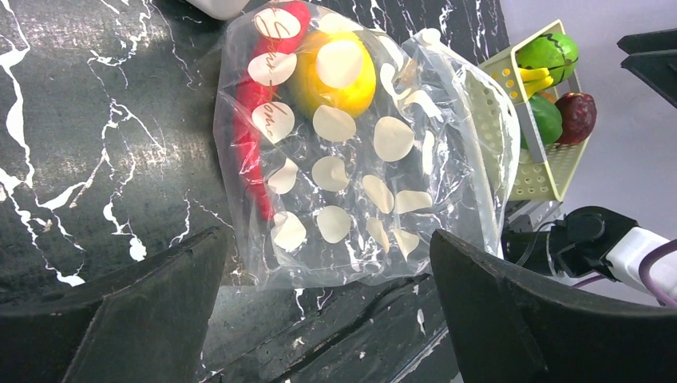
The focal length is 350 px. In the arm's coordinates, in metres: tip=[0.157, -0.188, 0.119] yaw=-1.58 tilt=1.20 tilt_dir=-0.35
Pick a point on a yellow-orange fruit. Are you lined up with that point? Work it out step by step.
Yellow-orange fruit: pixel (336, 76)
Spot straight below the gripper: (219, 245)
Offset right in the image: about 0.030 m
Offset up in the image: about 0.099 m
Image right, in the arm's axes = (cos(yaw), sin(yaw)) = (cos(-1.58), sin(-1.58)) = (-0.009, -1.000)
Image up, in the arm's axes = (-sin(yaw), cos(yaw)) = (1.000, -0.009)
Move = offset right * image right + offset up * image up = 0.030 * (-0.009, -1.000) + 0.099 * (1.000, -0.009) = (0.099, -0.031) m
New position = tip + move = (0.157, -0.188) + (0.099, -0.031) = (0.256, -0.219) m
Length of the move = sqrt(0.099^2 + (-0.031)^2) = 0.104 m
Lined up (within 0.02 m)? 0.104 >= 0.02, so no
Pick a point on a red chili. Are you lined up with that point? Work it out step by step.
Red chili: pixel (251, 120)
Spot straight below the gripper: (219, 245)
Offset right in the image: about -0.003 m
Offset up in the image: about 0.075 m
Image right, in the arm's axes = (cos(yaw), sin(yaw)) = (cos(-1.58), sin(-1.58)) = (-0.009, -1.000)
Image up, in the arm's axes = (-sin(yaw), cos(yaw)) = (1.000, -0.009)
Move = offset right * image right + offset up * image up = -0.003 * (-0.009, -1.000) + 0.075 * (1.000, -0.009) = (0.075, 0.002) m
New position = tip + move = (0.157, -0.188) + (0.075, 0.002) = (0.232, -0.186) m
Length of the move = sqrt(0.075^2 + 0.002^2) = 0.075 m
Lined up (within 0.02 m)? 0.075 >= 0.02, so no
